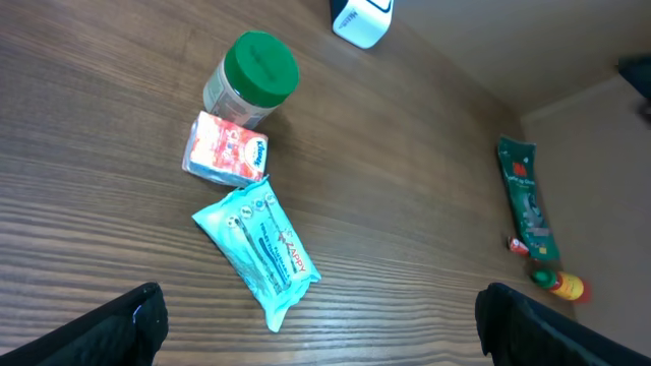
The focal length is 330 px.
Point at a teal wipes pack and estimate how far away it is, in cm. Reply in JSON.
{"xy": [245, 223], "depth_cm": 29.2}
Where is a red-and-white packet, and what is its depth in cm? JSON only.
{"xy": [225, 158], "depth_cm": 30.2}
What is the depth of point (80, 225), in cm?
24.2
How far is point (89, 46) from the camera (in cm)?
28.6
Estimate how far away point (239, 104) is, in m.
0.300
